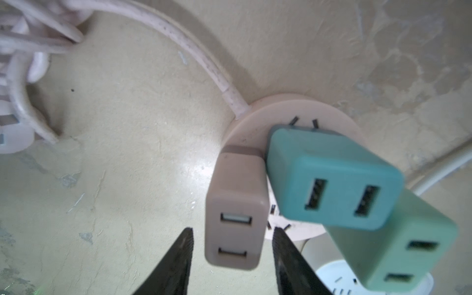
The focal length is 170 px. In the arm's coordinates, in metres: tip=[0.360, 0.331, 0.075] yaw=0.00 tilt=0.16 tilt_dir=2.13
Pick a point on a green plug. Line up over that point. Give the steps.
Green plug: at (398, 243)
Going straight down, the gripper lands at: (236, 183)
Gap right in the picture ≈ 0.064 m
Gap up in the picture ≈ 0.025 m (measured parallel to the ground, though from here the point appears below the landing spot)
Picture right, in the arm's axes = (cos(yaw), sin(yaw)) = (cos(0.00), sin(0.00)) = (1.000, 0.000)
Picture up, in the arm's axes = (-sin(yaw), cos(yaw)) = (0.000, 1.000)
Move = gap right * picture right + gap up * picture up = 0.064 * (1.000, 0.000) + 0.025 * (0.000, 1.000) = (0.064, 0.025) m
Goal = tip + move = (0.360, 0.331) + (0.064, 0.025) = (0.424, 0.356) m
Length of the move = sqrt(0.064^2 + 0.025^2) = 0.069 m
Lined up before the move (within 0.02 m)? 0.069 >= 0.02, so no
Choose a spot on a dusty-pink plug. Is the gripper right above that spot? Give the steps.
Dusty-pink plug: at (235, 204)
Going straight down, the gripper lands at: (236, 183)
Gap right in the picture ≈ 0.003 m
Gap up in the picture ≈ 0.037 m (measured parallel to the ground, though from here the point appears below the landing spot)
Picture right, in the arm's axes = (cos(yaw), sin(yaw)) = (cos(0.00), sin(0.00)) = (1.000, 0.000)
Picture up, in the arm's axes = (-sin(yaw), cos(yaw)) = (0.000, 1.000)
Move = gap right * picture right + gap up * picture up = 0.003 * (1.000, 0.000) + 0.037 * (0.000, 1.000) = (0.003, 0.037) m
Goal = tip + move = (0.360, 0.331) + (0.003, 0.037) = (0.363, 0.368) m
Length of the move = sqrt(0.003^2 + 0.037^2) = 0.037 m
Lined up (within 0.02 m)? 0.037 >= 0.02, so no
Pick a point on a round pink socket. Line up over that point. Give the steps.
Round pink socket: at (294, 112)
Going straight down, the gripper lands at: (236, 183)
Gap right in the picture ≈ 0.034 m
Gap up in the picture ≈ 0.064 m
Picture right, in the arm's axes = (cos(yaw), sin(yaw)) = (cos(0.00), sin(0.00)) = (1.000, 0.000)
Picture up, in the arm's axes = (-sin(yaw), cos(yaw)) = (0.000, 1.000)
Move = gap right * picture right + gap up * picture up = 0.034 * (1.000, 0.000) + 0.064 * (0.000, 1.000) = (0.034, 0.064) m
Goal = tip + move = (0.360, 0.331) + (0.034, 0.064) = (0.394, 0.395) m
Length of the move = sqrt(0.034^2 + 0.064^2) = 0.072 m
Lined up before the move (within 0.02 m)? 0.072 >= 0.02, so no
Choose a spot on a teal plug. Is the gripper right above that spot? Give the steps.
Teal plug: at (332, 179)
Going straight down, the gripper lands at: (236, 183)
Gap right in the picture ≈ 0.036 m
Gap up in the picture ≈ 0.049 m
Picture right, in the arm's axes = (cos(yaw), sin(yaw)) = (cos(0.00), sin(0.00)) = (1.000, 0.000)
Picture up, in the arm's axes = (-sin(yaw), cos(yaw)) = (0.000, 1.000)
Move = gap right * picture right + gap up * picture up = 0.036 * (1.000, 0.000) + 0.049 * (0.000, 1.000) = (0.036, 0.049) m
Goal = tip + move = (0.360, 0.331) + (0.036, 0.049) = (0.396, 0.380) m
Length of the move = sqrt(0.036^2 + 0.049^2) = 0.061 m
Lined up (within 0.02 m)? 0.061 >= 0.02, so no
